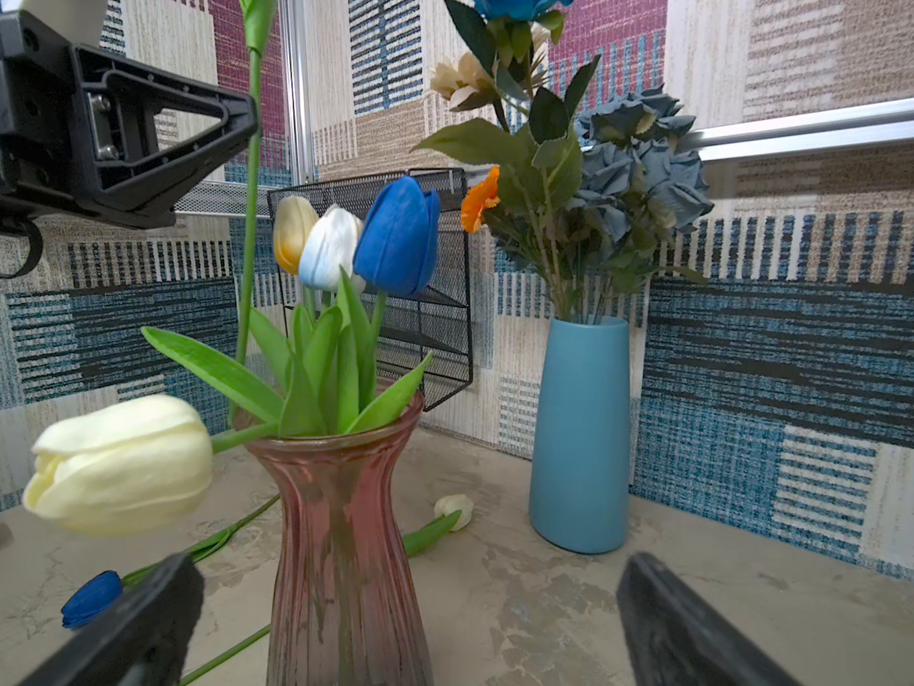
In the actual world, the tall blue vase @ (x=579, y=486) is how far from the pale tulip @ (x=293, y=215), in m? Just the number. 0.351
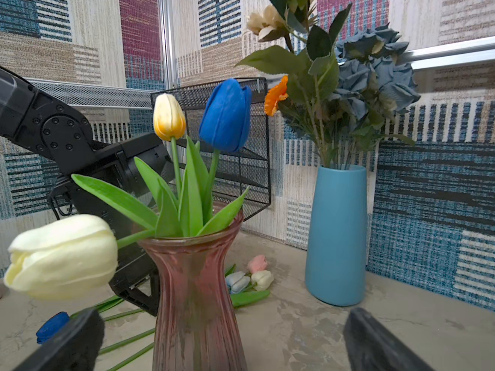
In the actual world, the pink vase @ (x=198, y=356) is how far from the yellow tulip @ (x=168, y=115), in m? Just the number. 0.207
